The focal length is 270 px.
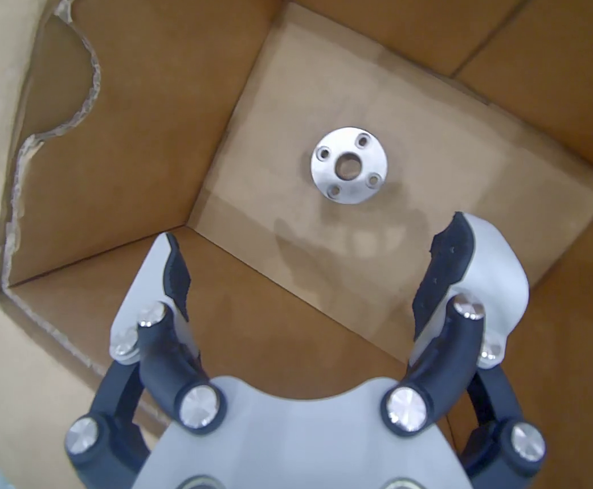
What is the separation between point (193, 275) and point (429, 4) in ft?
0.759

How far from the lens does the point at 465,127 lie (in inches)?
7.21

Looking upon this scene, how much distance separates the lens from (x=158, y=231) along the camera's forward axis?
0.785ft

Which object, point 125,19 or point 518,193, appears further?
point 518,193

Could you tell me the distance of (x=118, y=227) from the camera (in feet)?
0.632

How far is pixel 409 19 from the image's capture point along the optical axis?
12.9 centimetres

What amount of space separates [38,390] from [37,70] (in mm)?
150

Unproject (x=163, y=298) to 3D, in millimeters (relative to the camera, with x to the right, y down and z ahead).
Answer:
(-43, 17, 89)

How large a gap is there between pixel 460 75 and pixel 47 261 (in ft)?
0.911

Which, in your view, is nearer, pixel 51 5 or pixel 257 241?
pixel 51 5

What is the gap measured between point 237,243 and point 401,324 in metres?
0.169

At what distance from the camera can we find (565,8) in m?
0.068

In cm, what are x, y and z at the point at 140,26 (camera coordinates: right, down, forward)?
(-7.5, -10.3, 11.7)

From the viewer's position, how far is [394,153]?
203mm

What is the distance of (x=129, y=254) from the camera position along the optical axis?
20.6 cm

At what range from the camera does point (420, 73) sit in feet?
0.597

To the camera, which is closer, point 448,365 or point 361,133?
point 448,365

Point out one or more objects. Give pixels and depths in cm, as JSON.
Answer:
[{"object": "round metal flange", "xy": [350, 165], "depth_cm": 21.3}, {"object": "box floor", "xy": [444, 181], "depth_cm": 19.8}]
